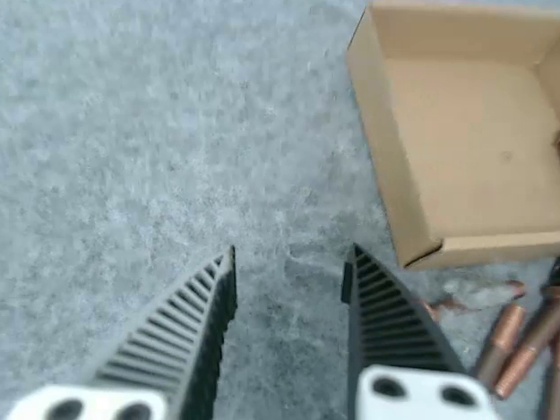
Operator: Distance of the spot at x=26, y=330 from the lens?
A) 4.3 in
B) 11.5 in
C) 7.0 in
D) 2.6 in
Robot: C) 7.0 in
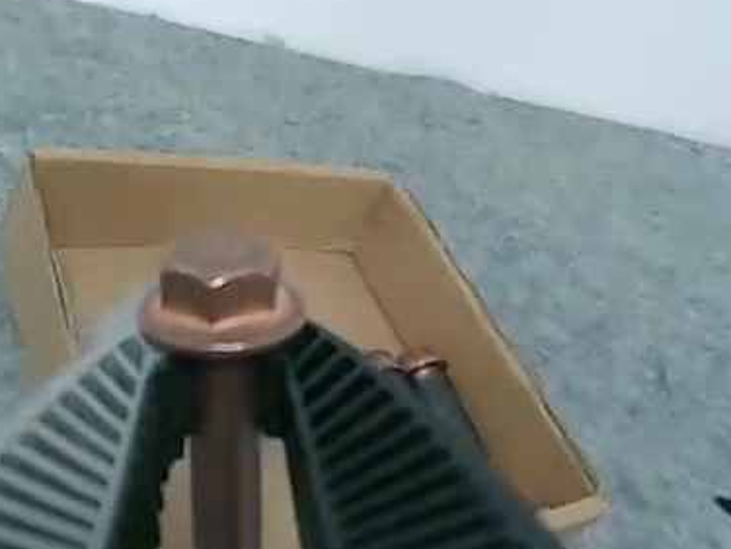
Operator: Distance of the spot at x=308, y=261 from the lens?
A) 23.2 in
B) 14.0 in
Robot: B) 14.0 in
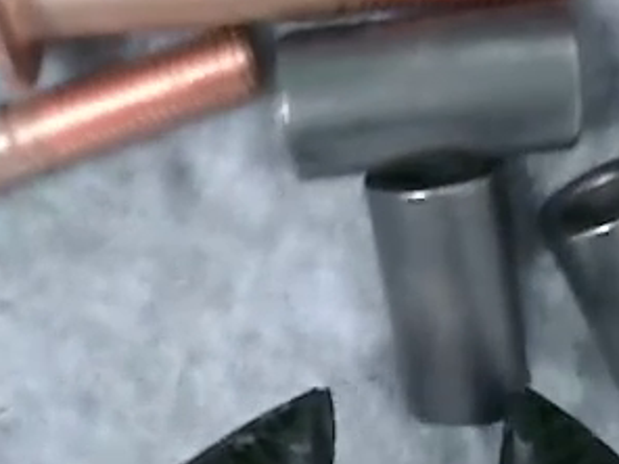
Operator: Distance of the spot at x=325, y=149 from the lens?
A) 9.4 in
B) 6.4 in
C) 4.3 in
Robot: C) 4.3 in
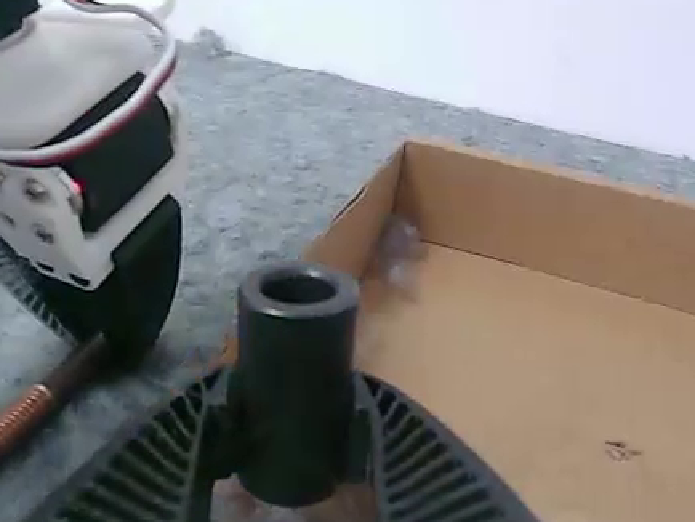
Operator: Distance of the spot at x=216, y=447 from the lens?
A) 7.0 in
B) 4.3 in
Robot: B) 4.3 in
